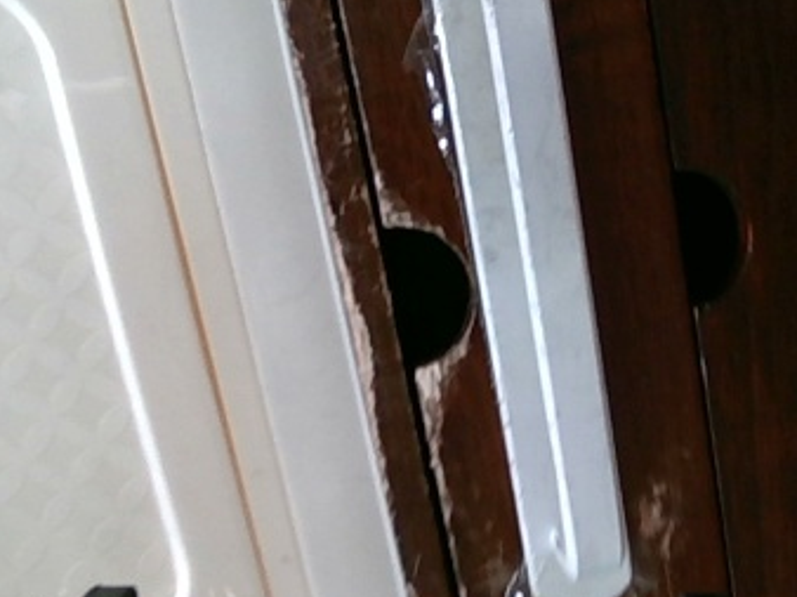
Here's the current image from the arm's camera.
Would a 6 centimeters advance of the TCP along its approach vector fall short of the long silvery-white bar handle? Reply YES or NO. YES.
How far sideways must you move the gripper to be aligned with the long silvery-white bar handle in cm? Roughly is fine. Right by 3 centimeters.
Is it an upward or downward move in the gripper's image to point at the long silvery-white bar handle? Up.
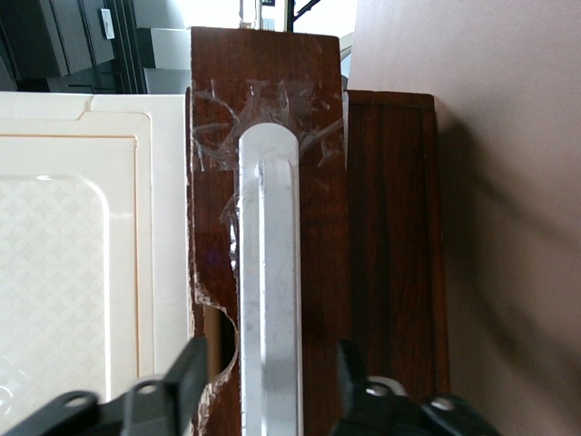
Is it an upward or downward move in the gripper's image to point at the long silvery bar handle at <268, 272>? Up.
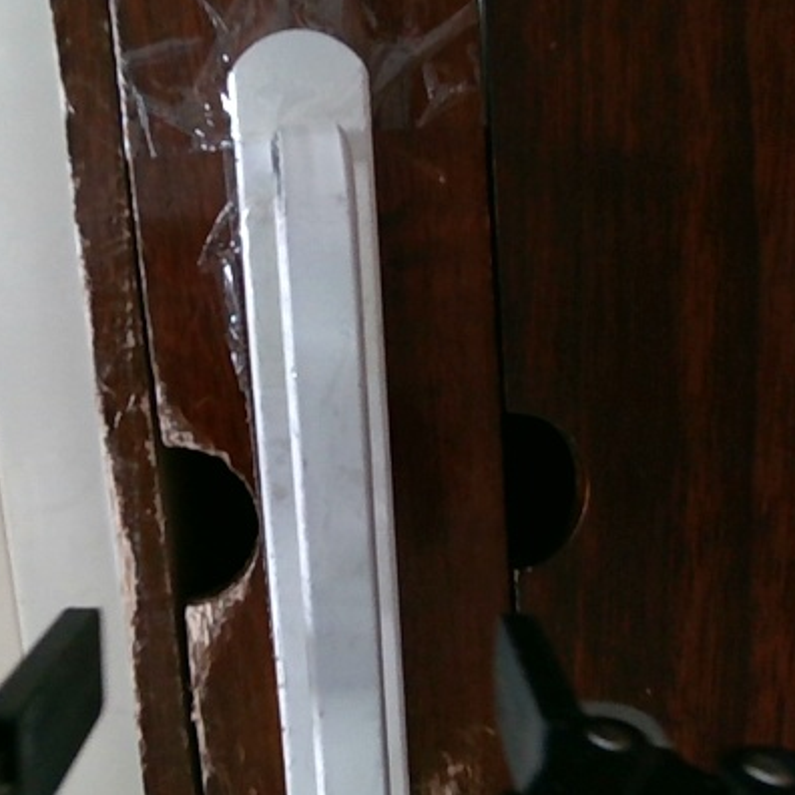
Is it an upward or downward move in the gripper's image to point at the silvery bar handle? Up.
